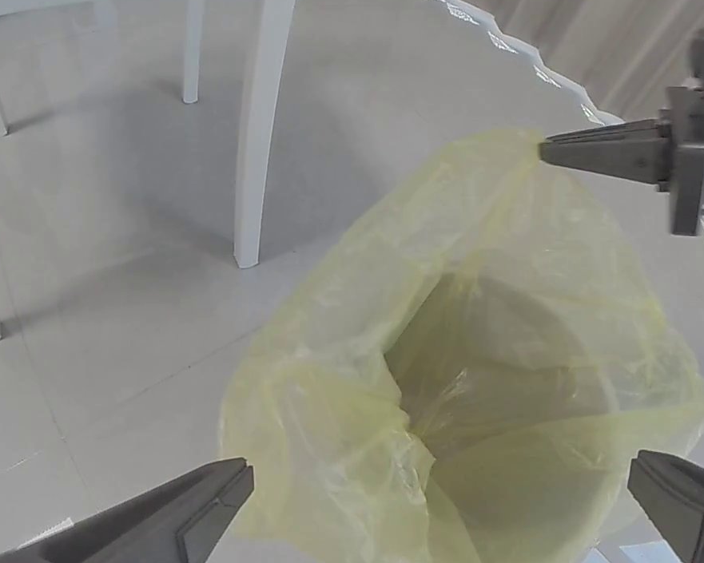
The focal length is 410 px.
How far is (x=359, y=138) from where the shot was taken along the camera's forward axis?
755 millimetres

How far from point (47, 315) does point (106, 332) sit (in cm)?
8.1

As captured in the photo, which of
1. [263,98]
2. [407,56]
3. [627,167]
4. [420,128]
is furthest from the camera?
[407,56]

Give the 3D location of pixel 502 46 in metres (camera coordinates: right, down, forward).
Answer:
(0.508, -0.834, 1.262)

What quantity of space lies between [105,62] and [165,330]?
598mm

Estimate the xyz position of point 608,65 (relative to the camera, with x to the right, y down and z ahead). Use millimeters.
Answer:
(800, -695, 1055)

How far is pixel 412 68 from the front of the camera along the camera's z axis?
975mm

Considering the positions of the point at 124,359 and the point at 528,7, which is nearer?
the point at 124,359

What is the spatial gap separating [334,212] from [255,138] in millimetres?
270

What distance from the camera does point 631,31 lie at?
948 millimetres

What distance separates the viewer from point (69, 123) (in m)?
0.606

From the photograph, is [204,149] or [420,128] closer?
[204,149]

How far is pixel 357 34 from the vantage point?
39.57 inches

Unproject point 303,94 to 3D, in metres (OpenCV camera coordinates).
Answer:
(-0.106, -0.371, 0.789)

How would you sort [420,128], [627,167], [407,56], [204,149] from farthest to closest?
[407,56] > [420,128] > [204,149] > [627,167]

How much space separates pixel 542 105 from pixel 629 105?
0.331 meters

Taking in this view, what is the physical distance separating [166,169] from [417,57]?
0.756 metres

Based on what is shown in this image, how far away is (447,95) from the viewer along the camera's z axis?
0.937 meters

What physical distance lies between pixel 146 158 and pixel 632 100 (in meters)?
1.348

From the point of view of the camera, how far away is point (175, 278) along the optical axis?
516 mm

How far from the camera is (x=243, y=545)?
37.4cm

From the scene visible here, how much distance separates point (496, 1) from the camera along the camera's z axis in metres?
1.271
